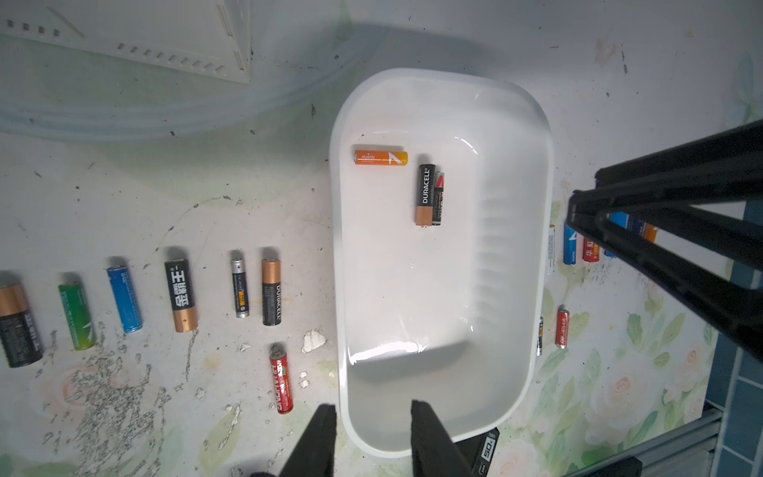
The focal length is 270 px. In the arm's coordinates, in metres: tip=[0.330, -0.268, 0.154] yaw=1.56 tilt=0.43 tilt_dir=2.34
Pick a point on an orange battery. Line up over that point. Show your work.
Orange battery: at (369, 158)
Spot straight below the gripper: (336, 318)
Error right in the image: about 0.039 m
Error up in the image: about 0.099 m
Image right, in the arm's axes = (cos(yaw), sin(yaw)) = (cos(1.56), sin(1.56)) = (0.011, 1.000)
Image up, in the arm's axes = (-sin(yaw), cos(yaw)) = (-1.000, 0.011)
Move = error right * image right + error up * image up = 0.039 * (0.011, 1.000) + 0.099 * (-1.000, 0.011) = (-0.099, 0.040) m
Target = tip + move = (0.330, -0.268) + (-0.099, 0.040) = (0.231, -0.228) m
Distance to move = sqrt((-0.099)^2 + 0.040^2) = 0.107 m
Lined up before moving (within 0.02 m)? 0.107 >= 0.02, so no
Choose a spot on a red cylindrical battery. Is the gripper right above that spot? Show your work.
Red cylindrical battery: at (279, 366)
Spot straight below the gripper: (336, 318)
Error right in the image: about -0.037 m
Error up in the image: about -0.054 m
Image right, in the arm's axes = (cos(yaw), sin(yaw)) = (cos(1.56), sin(1.56)) = (0.011, 1.000)
Image up, in the arm's axes = (-sin(yaw), cos(yaw)) = (-1.000, 0.011)
Move = error right * image right + error up * image up = -0.037 * (0.011, 1.000) + (-0.054) * (-1.000, 0.011) = (0.054, -0.038) m
Target = tip + move = (0.330, -0.268) + (0.054, -0.038) = (0.384, -0.306) m
Distance to move = sqrt(0.054^2 + (-0.038)^2) = 0.066 m
Lined up (within 0.02 m)? 0.066 >= 0.02, so no
